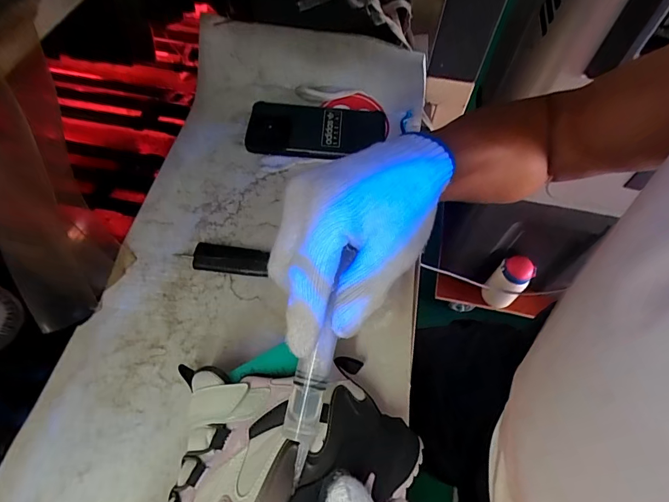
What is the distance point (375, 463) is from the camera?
25.6 centimetres

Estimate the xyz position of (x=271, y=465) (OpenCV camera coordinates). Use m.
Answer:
(-0.039, 0.132, 0.250)

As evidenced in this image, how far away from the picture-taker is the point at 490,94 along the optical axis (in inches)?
31.22

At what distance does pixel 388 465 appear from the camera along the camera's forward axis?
25.6cm

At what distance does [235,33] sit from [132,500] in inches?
20.06

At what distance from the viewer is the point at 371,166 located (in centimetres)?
24.8

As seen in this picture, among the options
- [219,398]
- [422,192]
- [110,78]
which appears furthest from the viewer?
[110,78]

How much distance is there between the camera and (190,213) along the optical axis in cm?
43.3

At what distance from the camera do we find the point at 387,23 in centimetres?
42.3

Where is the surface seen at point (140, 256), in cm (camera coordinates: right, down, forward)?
(-19.3, 0.6, 40.3)

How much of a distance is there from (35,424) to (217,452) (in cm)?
16.8

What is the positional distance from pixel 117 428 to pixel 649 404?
1.167ft

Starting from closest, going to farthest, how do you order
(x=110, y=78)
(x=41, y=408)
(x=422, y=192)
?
(x=422, y=192) → (x=41, y=408) → (x=110, y=78)

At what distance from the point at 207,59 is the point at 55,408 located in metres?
0.417

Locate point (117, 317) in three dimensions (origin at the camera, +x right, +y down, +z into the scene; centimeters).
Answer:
(-19.8, 6.0, 36.8)

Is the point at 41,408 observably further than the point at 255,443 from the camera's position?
Yes

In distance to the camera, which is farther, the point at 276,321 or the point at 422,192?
the point at 276,321

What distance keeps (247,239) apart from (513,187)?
0.891 ft

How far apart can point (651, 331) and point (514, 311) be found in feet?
3.114

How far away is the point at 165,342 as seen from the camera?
359 mm

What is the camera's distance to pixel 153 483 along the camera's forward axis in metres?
0.303

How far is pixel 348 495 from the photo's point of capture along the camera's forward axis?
0.739 feet

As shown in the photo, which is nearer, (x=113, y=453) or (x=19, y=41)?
(x=19, y=41)
